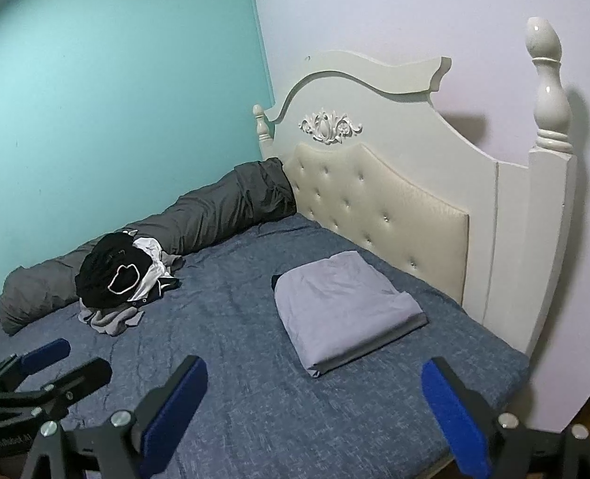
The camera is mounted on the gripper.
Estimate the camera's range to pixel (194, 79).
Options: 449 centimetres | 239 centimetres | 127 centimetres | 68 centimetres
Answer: 127 centimetres
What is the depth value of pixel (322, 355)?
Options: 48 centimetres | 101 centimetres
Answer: 48 centimetres
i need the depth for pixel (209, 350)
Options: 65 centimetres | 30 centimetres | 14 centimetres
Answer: 65 centimetres
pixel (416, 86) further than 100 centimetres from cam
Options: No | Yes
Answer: No
